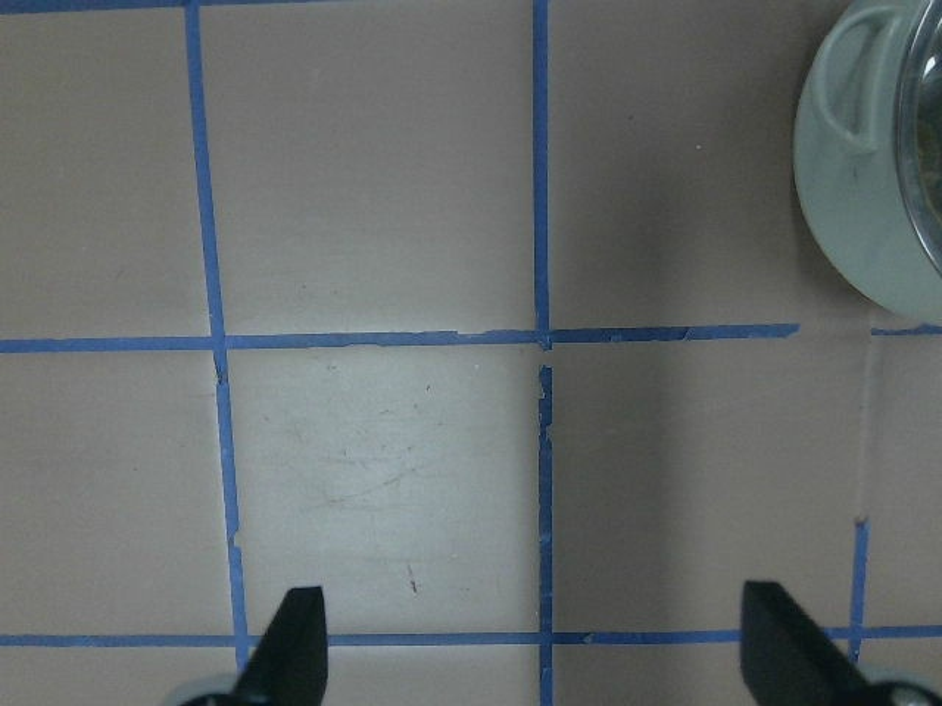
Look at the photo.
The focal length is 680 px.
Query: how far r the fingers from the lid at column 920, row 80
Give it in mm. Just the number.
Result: 343
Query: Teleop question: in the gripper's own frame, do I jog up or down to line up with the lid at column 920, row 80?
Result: up
